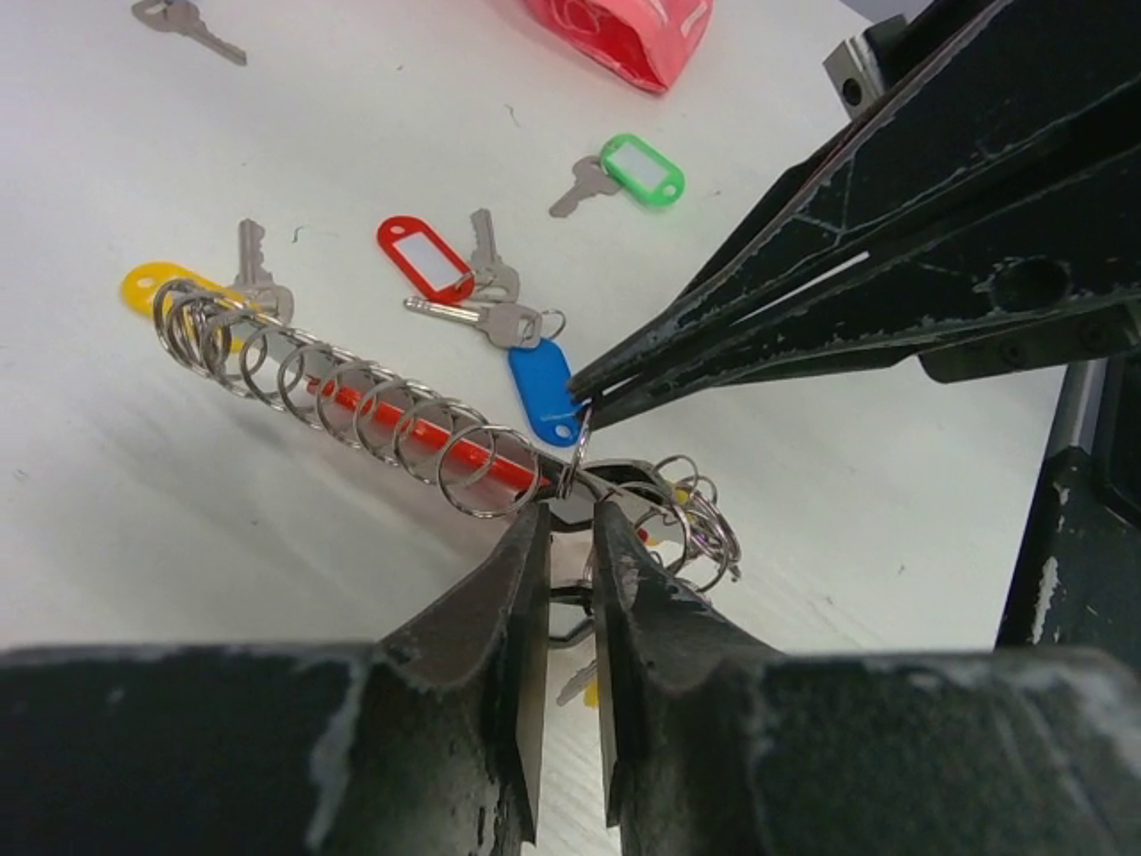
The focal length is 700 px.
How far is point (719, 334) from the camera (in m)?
0.123
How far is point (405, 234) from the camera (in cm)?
27.9
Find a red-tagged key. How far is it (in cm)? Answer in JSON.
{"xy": [430, 263], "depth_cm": 27.5}
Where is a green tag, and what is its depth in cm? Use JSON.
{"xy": [655, 182], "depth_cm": 33.3}
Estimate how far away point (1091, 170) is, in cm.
8.9
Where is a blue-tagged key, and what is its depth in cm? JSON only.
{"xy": [541, 370], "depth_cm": 26.4}
